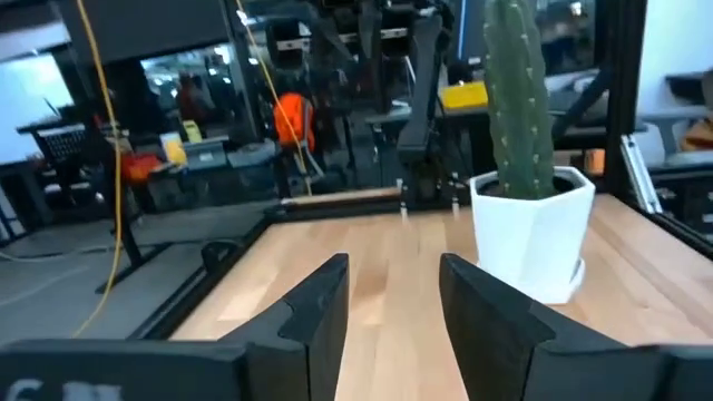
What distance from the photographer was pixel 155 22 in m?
2.499

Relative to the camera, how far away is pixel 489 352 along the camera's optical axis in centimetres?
7.3

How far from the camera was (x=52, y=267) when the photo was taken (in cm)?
309.3

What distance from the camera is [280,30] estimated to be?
43.7 cm

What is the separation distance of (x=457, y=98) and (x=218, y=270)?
0.875 m

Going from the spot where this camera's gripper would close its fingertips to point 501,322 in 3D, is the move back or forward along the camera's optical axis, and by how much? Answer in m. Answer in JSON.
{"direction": "back", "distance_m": 0.042}

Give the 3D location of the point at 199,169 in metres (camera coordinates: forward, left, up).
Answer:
(2.266, 1.007, 0.216)

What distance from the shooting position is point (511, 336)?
0.211ft

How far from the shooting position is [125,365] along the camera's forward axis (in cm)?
3.6

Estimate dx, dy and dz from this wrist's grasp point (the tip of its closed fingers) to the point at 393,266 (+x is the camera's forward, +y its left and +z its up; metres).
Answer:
(0.472, -0.045, -0.082)

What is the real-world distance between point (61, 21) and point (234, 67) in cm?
118.0

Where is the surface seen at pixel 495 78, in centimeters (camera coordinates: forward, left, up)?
(41.0, -15.5, 14.4)

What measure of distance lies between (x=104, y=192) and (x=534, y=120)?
2.640 meters

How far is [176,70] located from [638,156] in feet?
10.680

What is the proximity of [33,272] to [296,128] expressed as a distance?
8.492ft

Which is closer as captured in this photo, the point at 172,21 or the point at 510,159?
the point at 510,159

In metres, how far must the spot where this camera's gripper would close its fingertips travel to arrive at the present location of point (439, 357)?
0.325

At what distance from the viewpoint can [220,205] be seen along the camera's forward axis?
11.999ft

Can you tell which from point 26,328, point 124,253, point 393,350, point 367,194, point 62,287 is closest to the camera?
point 393,350

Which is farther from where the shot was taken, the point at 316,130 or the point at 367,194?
the point at 316,130

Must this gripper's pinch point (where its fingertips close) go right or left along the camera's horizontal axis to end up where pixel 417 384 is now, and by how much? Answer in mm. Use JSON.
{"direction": "right", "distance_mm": 48}

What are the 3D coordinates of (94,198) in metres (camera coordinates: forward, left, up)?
(2.335, 1.737, 0.034)

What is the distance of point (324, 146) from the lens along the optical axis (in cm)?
301.4

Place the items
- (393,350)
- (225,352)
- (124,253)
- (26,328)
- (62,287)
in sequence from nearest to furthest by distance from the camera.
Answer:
(225,352)
(393,350)
(26,328)
(62,287)
(124,253)

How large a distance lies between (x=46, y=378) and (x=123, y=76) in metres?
3.588

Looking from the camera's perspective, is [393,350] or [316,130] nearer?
[393,350]

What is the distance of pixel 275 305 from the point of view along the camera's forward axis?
0.235ft
